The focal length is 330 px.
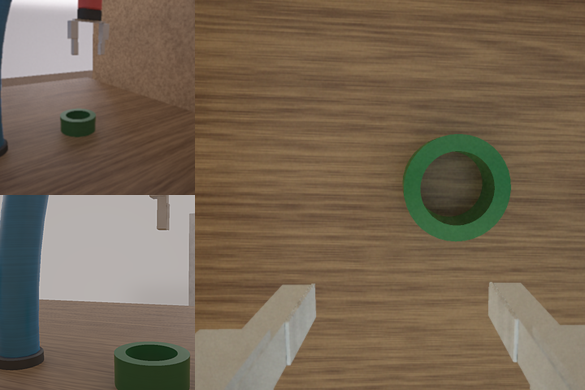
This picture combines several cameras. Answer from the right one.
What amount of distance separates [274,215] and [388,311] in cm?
17.5

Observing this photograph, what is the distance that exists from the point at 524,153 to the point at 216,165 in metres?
0.348

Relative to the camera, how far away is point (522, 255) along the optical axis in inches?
15.32

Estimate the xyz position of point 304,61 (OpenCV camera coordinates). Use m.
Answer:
(-0.091, -0.145, 0.364)

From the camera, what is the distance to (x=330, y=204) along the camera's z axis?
0.384 metres

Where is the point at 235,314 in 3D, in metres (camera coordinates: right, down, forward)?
(-0.182, 0.142, 0.402)

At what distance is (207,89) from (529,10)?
361 mm

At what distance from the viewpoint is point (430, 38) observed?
0.359 meters

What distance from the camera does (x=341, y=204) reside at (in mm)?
384

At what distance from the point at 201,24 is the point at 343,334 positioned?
0.380 m

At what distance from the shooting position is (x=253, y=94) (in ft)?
1.212

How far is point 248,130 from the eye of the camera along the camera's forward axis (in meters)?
0.374

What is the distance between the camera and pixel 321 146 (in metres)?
0.376

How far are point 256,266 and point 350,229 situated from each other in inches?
4.63

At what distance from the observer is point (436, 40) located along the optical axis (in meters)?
0.359

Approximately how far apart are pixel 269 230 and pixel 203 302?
0.117 metres

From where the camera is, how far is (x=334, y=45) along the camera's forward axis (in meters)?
0.362

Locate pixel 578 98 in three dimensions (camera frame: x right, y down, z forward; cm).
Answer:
(21.4, -11.0, 36.5)
